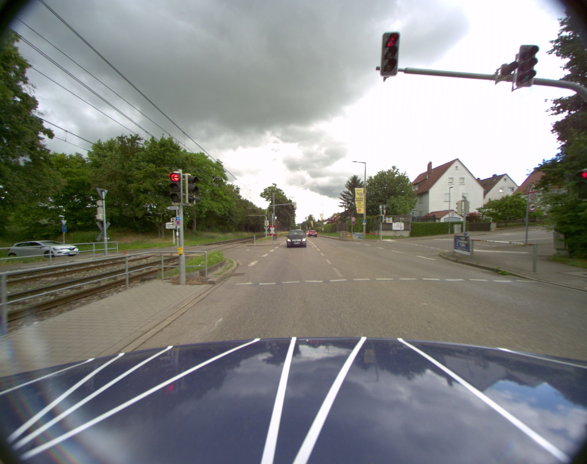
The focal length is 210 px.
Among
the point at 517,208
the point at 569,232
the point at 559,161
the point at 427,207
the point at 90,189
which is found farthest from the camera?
the point at 427,207

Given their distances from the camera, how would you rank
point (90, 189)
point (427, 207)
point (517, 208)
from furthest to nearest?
1. point (427, 207)
2. point (90, 189)
3. point (517, 208)

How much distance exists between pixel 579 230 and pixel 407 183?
29.6 m

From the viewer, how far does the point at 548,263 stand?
8.63 m

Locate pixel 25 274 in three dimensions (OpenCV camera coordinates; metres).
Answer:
(-11.41, 1.69, 8.75)

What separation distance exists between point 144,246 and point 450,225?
3687cm

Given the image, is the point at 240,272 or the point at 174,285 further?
the point at 240,272

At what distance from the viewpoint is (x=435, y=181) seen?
1422 inches

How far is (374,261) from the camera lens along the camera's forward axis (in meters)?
10.4

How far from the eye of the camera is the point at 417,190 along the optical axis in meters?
39.9

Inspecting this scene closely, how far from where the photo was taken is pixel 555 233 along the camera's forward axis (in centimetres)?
855

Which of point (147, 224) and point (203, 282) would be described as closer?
point (203, 282)

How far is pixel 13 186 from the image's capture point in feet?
36.9

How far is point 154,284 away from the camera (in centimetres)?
652

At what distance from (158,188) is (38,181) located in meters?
13.8

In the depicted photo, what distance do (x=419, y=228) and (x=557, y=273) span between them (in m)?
20.6

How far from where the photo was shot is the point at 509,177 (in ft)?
177

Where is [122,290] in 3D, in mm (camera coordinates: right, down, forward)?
(-5276, 1732, 6328)

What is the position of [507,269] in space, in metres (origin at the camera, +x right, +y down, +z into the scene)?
(8.00, 1.32, 7.73)

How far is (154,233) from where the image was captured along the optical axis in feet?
105

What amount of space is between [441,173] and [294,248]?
111ft

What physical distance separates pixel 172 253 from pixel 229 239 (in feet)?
81.8

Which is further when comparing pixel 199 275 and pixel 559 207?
pixel 559 207
